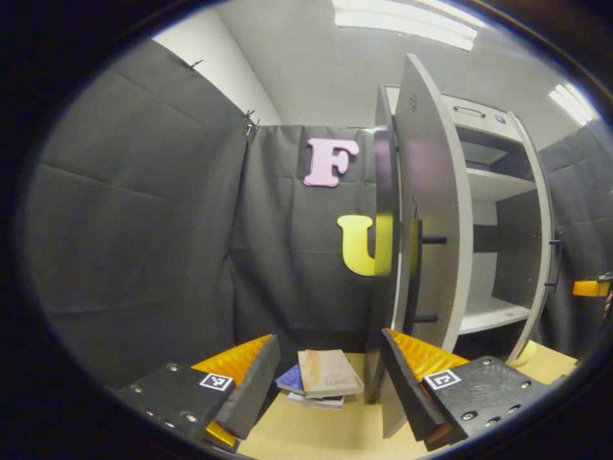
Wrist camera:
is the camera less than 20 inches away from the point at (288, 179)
no
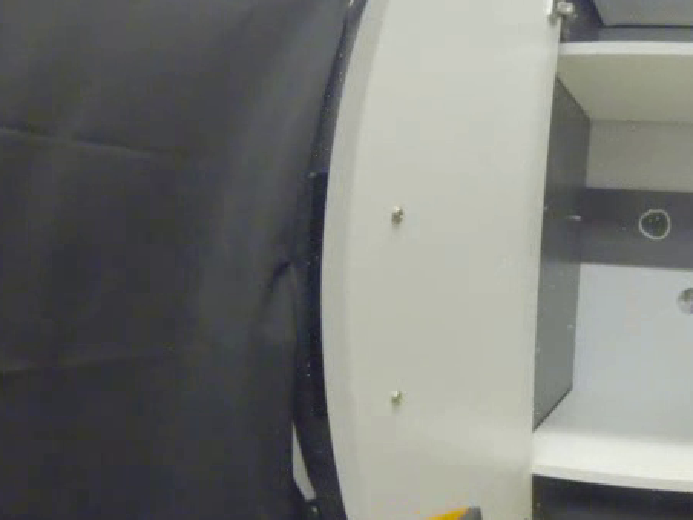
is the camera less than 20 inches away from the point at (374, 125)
yes
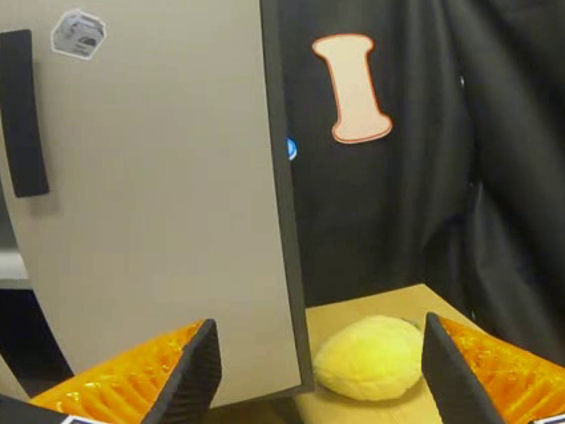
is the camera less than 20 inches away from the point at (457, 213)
no
